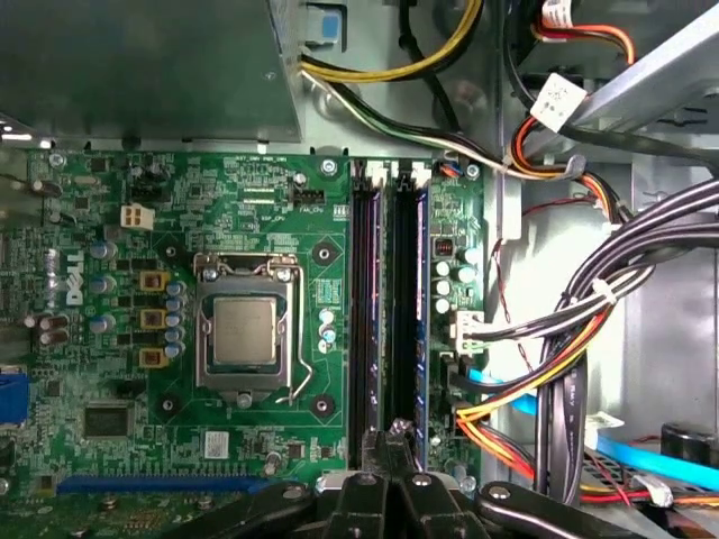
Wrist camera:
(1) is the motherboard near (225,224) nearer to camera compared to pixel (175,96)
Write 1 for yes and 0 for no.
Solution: 0
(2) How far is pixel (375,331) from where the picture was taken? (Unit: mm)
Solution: Roughly 215mm
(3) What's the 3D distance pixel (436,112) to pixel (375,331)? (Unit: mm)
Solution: Roughly 120mm
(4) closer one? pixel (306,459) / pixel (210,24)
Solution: Pixel (210,24)
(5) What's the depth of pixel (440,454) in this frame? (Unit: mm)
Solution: Roughly 222mm
